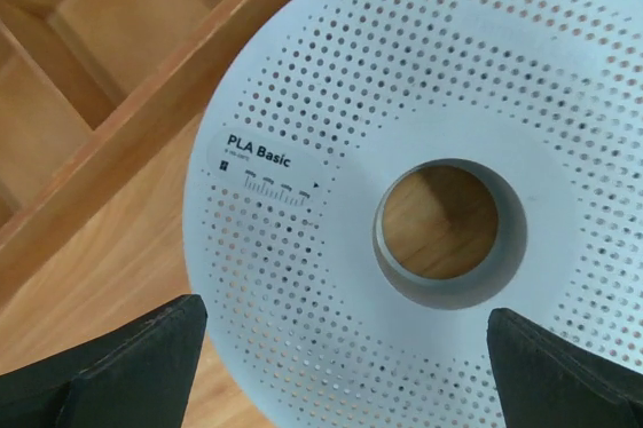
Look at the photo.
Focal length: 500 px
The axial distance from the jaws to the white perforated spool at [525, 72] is 0.071 metres.
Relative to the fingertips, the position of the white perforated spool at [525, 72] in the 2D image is higher.
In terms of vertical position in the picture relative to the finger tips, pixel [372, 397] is further down.
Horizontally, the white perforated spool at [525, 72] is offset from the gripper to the right.
